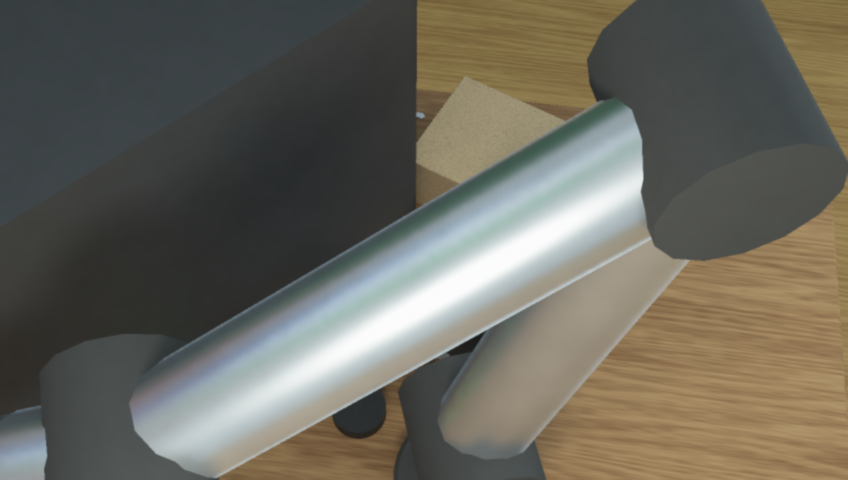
what is distance of the spot at pixel [291, 119] to the camera
(in inches)
=> 32.6
How far into the scene is the cap at [362, 416], counting from the camera, in inches?
=> 38.7
Which is further off, the spot at pixel [81, 477] or the spot at pixel [179, 321]?
=> spot at pixel [179, 321]
Report the depth value at the spot at pixel [441, 81]. (in inches)
=> 82.9
the depth at the spot at pixel [614, 7], in inches?
=> 87.1
